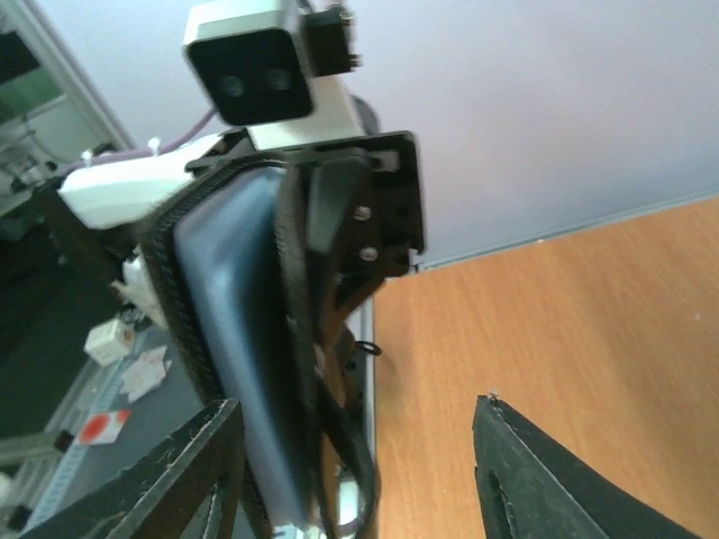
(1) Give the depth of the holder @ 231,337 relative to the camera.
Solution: It's 92 mm away.
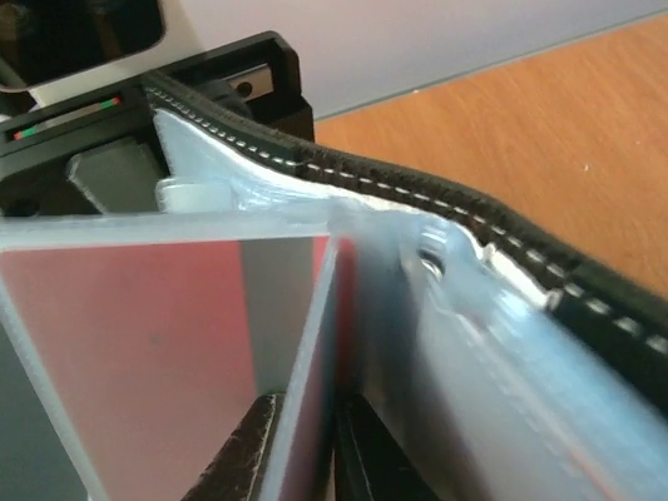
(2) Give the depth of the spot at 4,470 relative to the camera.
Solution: It's 440 mm away.
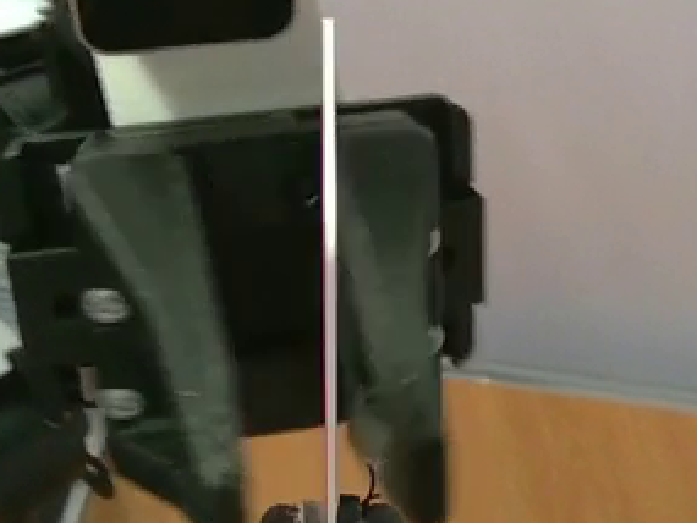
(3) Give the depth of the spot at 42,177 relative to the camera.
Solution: It's 202 mm away.
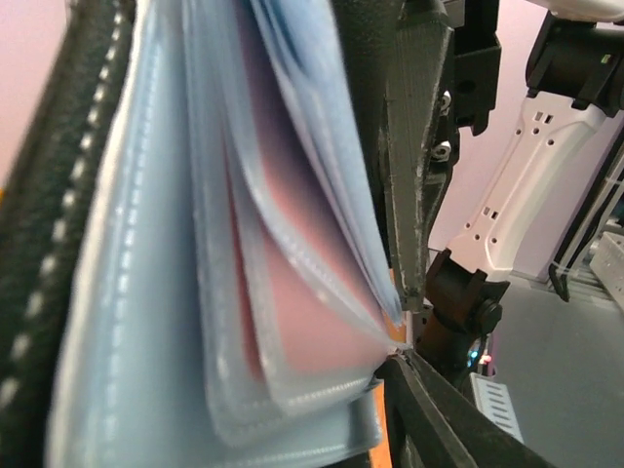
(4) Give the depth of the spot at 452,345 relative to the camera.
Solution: It's 461 mm away.
